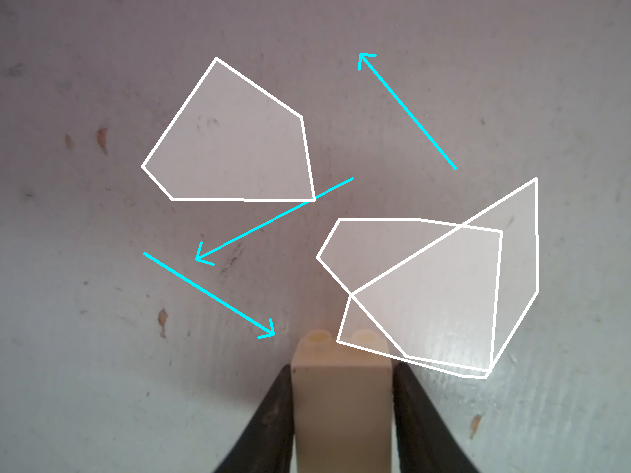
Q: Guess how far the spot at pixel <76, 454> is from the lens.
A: It's roughly 12.0 centimetres from the lens.
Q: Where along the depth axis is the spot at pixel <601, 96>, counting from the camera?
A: I'd say 7.0 centimetres.
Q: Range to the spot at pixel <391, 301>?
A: About 9.1 centimetres.
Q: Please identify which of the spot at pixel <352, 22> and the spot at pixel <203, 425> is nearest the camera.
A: The spot at pixel <352, 22> is closest.
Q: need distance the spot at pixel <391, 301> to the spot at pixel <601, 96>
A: Around 8.6 centimetres, point to point.
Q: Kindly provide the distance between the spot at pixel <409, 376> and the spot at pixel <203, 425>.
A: About 8.4 centimetres.
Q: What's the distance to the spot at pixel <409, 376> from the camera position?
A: Somewhere near 8.4 centimetres.
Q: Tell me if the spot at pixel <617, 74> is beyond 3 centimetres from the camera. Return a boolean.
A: true
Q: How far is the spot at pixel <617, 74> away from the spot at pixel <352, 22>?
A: Looks like 7.9 centimetres.
